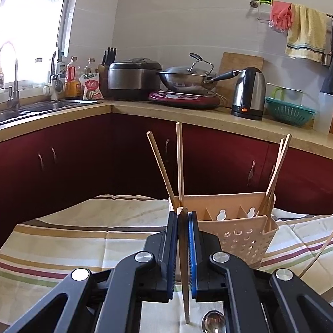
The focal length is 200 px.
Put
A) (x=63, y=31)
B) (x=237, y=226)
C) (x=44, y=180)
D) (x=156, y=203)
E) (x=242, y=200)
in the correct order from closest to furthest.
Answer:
(x=237, y=226)
(x=242, y=200)
(x=156, y=203)
(x=44, y=180)
(x=63, y=31)

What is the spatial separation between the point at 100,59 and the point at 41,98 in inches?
19.56

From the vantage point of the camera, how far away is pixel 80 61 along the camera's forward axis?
1.074 metres

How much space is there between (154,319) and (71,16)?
5.446 ft

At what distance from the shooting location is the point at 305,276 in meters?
0.293

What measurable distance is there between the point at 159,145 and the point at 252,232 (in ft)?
2.127

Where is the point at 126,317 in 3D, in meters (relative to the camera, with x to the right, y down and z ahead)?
(-0.012, 0.042, 0.044)

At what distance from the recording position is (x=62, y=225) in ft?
1.381

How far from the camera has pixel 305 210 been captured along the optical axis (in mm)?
664

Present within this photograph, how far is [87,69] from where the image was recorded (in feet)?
3.576

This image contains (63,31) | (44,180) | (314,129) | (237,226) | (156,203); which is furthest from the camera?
(63,31)

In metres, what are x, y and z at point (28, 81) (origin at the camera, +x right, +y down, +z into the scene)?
(-0.907, -0.546, 1.002)

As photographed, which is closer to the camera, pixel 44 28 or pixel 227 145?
pixel 227 145

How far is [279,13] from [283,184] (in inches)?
36.70

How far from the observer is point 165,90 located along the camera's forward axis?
1.084m

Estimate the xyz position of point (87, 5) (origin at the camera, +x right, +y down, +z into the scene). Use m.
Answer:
(-0.627, -1.205, 1.083)

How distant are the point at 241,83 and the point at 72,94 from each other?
952 mm

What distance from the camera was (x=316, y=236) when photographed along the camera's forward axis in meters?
0.401

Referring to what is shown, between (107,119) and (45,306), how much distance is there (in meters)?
0.943

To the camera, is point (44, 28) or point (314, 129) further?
point (44, 28)

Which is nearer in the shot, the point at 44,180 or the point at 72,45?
the point at 44,180

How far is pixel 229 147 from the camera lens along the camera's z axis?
719 mm

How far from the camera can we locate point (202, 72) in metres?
0.879
